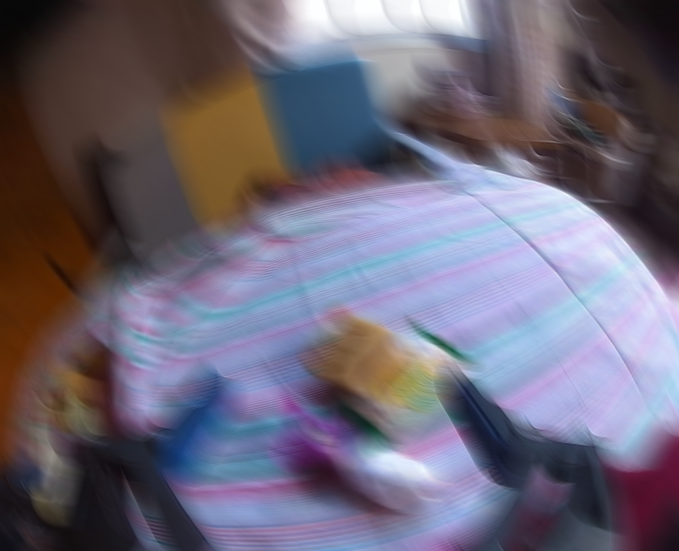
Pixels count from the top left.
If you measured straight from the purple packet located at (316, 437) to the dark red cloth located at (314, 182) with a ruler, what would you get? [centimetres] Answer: Approximately 53.5 cm
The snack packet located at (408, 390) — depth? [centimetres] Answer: Approximately 20.5 cm
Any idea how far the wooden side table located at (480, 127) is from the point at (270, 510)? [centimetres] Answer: Approximately 109.7 cm
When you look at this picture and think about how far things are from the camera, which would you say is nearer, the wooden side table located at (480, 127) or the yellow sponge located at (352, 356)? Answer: The yellow sponge
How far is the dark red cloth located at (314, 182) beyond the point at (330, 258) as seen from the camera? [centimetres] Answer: Approximately 18.8 cm
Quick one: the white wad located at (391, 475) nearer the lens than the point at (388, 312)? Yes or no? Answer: Yes
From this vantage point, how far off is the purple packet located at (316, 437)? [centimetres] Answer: Approximately 17.9 cm
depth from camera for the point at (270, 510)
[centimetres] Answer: Approximately 16.5 cm
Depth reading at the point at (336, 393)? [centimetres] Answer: Approximately 23.9 cm
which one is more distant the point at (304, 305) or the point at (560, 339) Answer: The point at (304, 305)
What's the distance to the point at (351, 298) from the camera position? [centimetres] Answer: Approximately 31.7 cm
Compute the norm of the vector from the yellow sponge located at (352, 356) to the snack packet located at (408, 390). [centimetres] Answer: Approximately 5.7 cm
